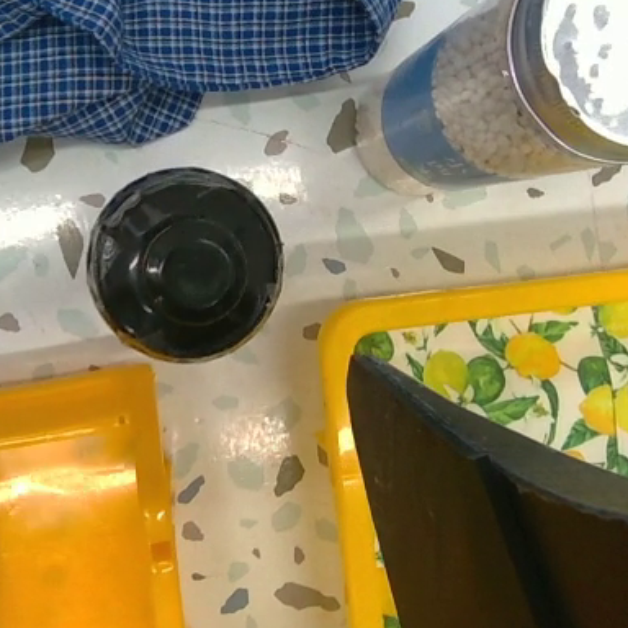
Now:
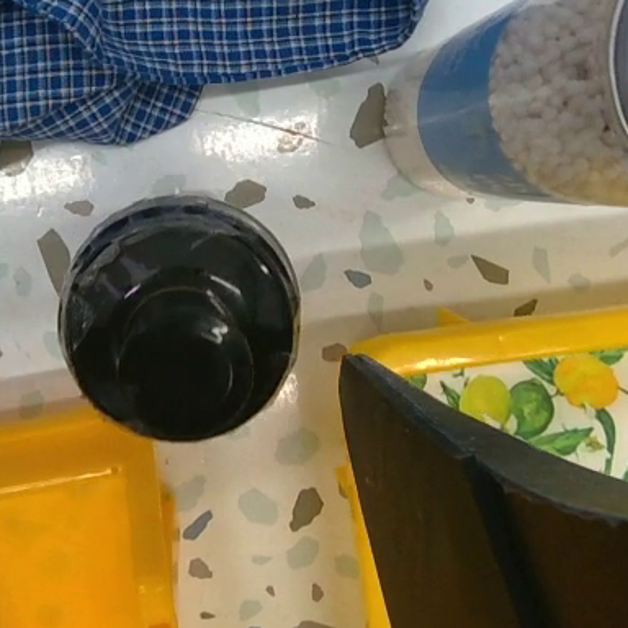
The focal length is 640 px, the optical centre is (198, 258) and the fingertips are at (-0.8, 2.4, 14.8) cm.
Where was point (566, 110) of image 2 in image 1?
[489, 97]
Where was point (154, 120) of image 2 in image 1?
[160, 124]
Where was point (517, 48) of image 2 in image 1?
[451, 51]
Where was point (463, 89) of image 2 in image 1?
[415, 93]
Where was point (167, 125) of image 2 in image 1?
[171, 129]
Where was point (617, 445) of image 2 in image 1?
[560, 412]
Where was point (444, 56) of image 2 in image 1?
[400, 70]
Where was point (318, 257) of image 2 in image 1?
[299, 247]
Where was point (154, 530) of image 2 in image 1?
[158, 477]
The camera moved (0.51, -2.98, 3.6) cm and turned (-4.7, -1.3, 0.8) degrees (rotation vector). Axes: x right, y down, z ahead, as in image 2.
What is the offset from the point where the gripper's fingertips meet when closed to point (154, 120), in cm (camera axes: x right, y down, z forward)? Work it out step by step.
Match in image 1: (160, 124)
Lens distortion: small
With the camera's turn undone = (160, 124) rotated by (4.7, 1.3, -0.8) degrees = (172, 69)
Shift in y = 69 - 120 = -51 px
Pixels from centre = 69 - 258 = -189 px
Depth = (focal length * move down - pixels from centre * move ahead) / shift = (640 * (-2.98) - (-189) * 3.6) / (-51) = (-1907.2 - (-680.4)) / (-51) = -1226.8 / (-51) = 24.1 cm
Right of the camera = (x - centre x) * depth / focal length = (154 - 198) * 24.1 / 640 = -1.7 cm
Down from the camera = (y - centre y) * depth / focal length = (120 - 258) * 24.1 / 640 = -5.2 cm
From the fingertips = (right, down, depth) - fingertips = (-1.7, -5.2, 24.1) - (-0.8, 2.4, 14.8) = (-0.9, -7.6, 9.3) cm
If I closed now, would that point be between the fingertips? no
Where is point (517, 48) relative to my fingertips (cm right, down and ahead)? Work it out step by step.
Match in image 1: (451, 51)
Lens distortion: small
With the camera's turn undone = (451, 51) rotated by (4.7, 1.3, -0.8) degrees = (473, -15)
Shift in y = -15 - 48 = -63 px
Pixels from centre = -15 - 258 = -273 px
Depth = (focal length * move down - pixels from centre * move ahead) / shift = (640 * (-2.98) - (-273) * 3.6) / (-63) = (-1907.2 - (-982.8)) / (-63) = -924.4 / (-63) = 14.7 cm
Right of the camera = (x - centre x) * depth / focal length = (517 - 198) * 14.7 / 640 = 7.3 cm
Down from the camera = (y - centre y) * depth / focal length = (48 - 258) * 14.7 / 640 = -4.8 cm
From the fingertips = (right, down, depth) - fingertips = (7.3, -4.8, 14.7) - (-0.8, 2.4, 14.8) = (8.1, -7.2, -0.1) cm
If I closed now, would that point be between the fingertips? no
